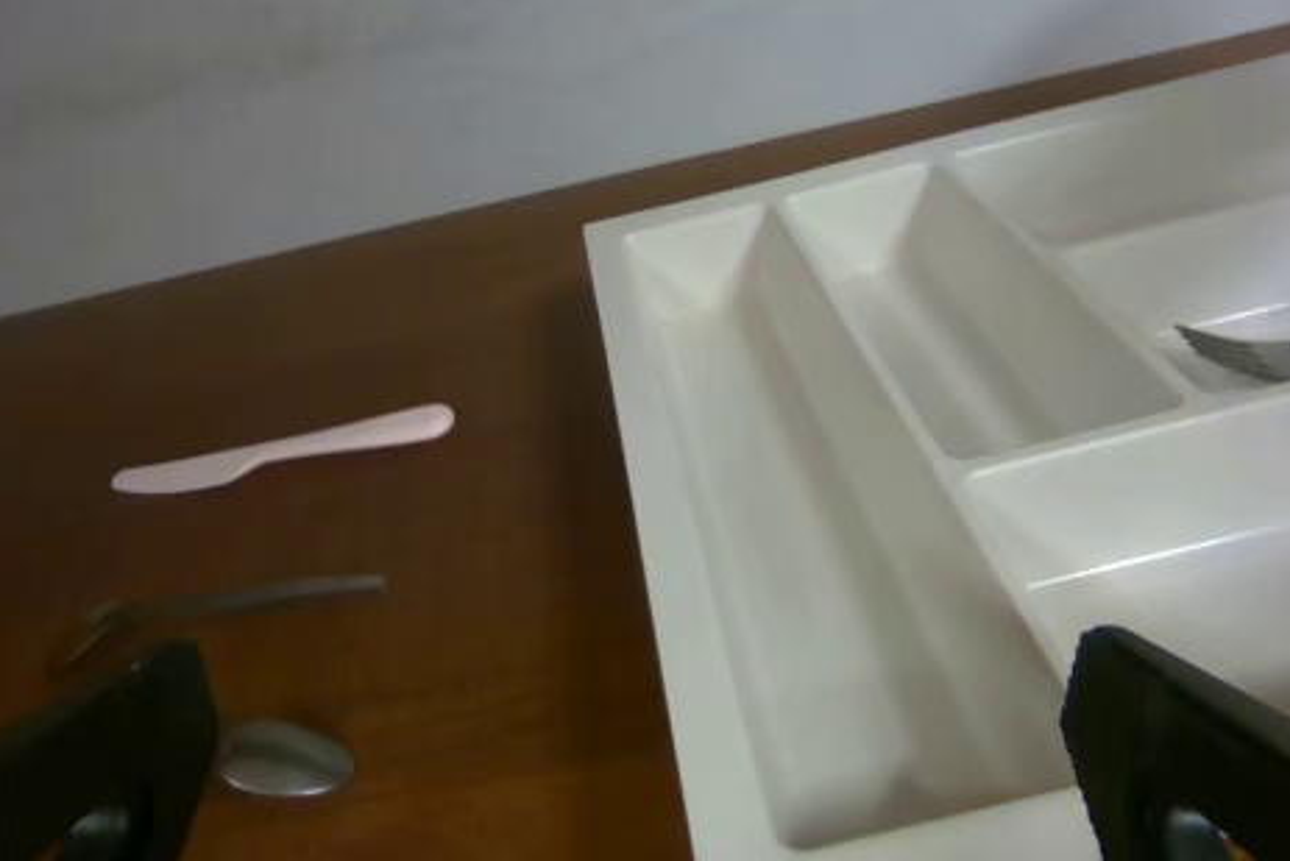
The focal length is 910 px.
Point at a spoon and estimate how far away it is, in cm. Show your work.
Location: (282, 762)
Endpoints: (286, 723), (286, 795)
Size in pixels = 795 − 723 = 72 px
Actual size ≈ 2.2 cm
Depth = focal length × actual size ÷ size in pixels = 910 × 2.2 ÷ 72 = 27.8 cm
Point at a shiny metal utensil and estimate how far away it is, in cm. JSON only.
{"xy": [1271, 358], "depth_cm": 33.9}
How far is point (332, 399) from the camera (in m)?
0.457
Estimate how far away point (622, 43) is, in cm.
56.5
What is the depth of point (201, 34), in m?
0.540
